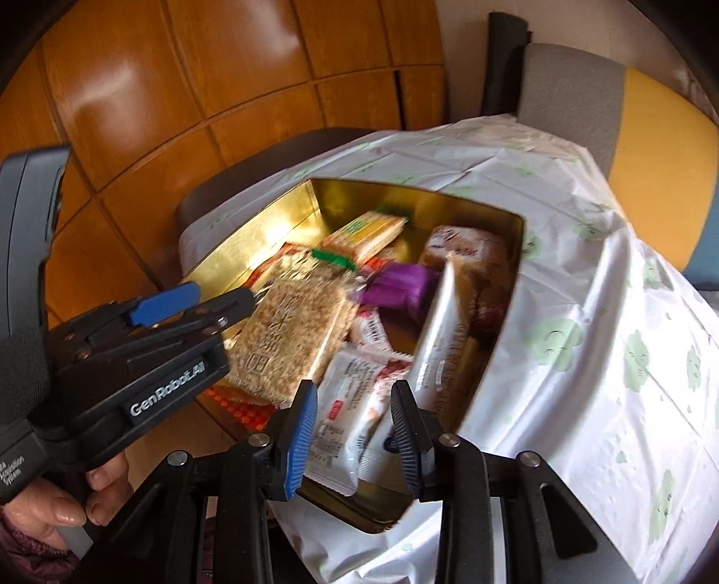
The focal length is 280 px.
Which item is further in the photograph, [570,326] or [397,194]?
[397,194]

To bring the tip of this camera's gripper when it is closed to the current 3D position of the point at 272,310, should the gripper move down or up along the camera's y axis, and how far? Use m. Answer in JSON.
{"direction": "up", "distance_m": 0.039}

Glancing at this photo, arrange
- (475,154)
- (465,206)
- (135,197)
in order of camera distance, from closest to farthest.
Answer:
(465,206) < (475,154) < (135,197)

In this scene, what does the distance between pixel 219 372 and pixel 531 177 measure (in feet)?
1.622

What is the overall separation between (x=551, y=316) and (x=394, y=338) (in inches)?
5.58

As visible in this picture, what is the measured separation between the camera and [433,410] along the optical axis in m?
0.153

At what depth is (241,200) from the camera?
1.526 feet

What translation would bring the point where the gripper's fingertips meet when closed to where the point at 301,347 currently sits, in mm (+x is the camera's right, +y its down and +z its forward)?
(-36, -14, 51)

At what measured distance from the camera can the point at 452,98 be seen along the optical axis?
39.96 inches

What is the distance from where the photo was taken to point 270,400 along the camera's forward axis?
0.158 metres

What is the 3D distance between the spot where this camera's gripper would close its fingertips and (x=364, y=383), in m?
0.028

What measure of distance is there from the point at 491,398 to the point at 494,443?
3.2 centimetres

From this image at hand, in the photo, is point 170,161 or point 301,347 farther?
point 170,161

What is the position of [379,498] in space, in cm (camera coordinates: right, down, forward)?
(1.6, 11.6, 14.5)

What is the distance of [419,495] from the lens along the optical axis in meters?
0.065

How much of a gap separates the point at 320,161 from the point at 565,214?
462 millimetres

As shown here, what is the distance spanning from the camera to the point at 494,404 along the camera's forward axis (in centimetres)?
16.8

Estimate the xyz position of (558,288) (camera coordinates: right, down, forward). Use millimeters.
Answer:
(197, -25, 211)

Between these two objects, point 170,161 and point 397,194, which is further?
point 170,161

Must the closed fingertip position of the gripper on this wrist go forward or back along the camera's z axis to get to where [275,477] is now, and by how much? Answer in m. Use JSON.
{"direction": "back", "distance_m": 0.063}

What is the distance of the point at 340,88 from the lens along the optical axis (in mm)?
747

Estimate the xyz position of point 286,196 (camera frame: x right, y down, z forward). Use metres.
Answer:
(-0.085, -0.148, 0.318)

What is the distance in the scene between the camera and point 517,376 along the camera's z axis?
17.6cm

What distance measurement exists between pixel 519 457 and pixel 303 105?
101.4cm

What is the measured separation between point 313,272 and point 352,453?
17.6cm

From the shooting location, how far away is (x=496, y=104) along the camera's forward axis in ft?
2.372

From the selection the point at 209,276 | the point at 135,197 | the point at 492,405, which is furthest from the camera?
the point at 135,197
